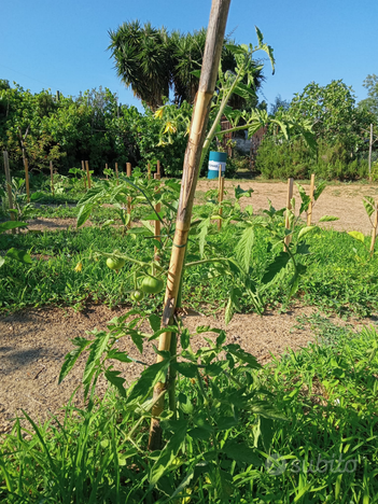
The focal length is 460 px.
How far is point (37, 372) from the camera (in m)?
3.722
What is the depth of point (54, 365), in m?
3.775
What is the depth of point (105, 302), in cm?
432.4
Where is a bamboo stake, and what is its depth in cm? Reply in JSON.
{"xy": [157, 225], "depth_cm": 356.2}
